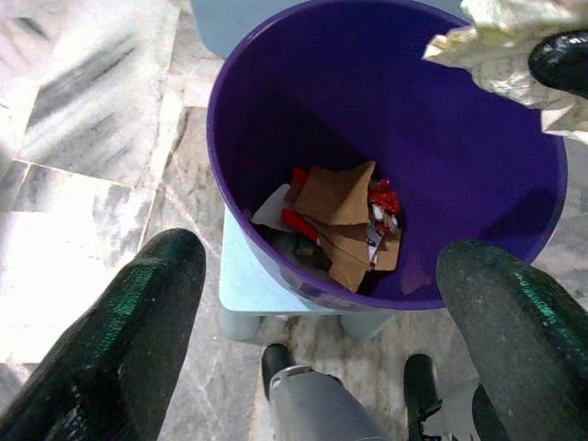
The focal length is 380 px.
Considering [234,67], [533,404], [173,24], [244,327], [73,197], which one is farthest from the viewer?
[173,24]

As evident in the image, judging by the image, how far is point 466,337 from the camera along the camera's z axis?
91mm

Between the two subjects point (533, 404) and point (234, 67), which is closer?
point (533, 404)

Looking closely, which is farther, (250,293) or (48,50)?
(48,50)

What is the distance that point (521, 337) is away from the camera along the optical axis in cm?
6.8

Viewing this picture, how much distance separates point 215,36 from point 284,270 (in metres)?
0.33

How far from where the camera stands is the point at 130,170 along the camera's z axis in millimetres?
849

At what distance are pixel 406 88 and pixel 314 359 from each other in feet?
1.75

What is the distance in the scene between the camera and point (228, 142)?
31.4cm

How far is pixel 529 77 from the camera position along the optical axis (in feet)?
0.54

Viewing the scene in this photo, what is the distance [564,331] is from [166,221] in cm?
81.2

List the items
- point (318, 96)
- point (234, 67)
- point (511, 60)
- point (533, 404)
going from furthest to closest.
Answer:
point (318, 96)
point (234, 67)
point (511, 60)
point (533, 404)

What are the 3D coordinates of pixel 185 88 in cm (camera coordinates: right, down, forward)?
(-28.0, -32.4, 94.4)

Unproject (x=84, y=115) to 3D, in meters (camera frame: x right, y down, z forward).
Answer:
(-0.508, -0.244, 0.896)

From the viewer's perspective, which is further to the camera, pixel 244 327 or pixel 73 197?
pixel 73 197

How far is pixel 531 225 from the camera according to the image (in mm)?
294

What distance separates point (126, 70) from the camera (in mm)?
955

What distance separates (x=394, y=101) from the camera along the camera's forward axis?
0.41m

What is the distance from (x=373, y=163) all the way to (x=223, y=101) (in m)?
0.26

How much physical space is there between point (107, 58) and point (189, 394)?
84.4 cm

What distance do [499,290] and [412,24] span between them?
0.33m

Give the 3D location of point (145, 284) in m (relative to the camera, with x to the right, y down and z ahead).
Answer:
(-0.028, 0.013, 0.070)

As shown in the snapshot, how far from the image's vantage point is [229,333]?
0.70m
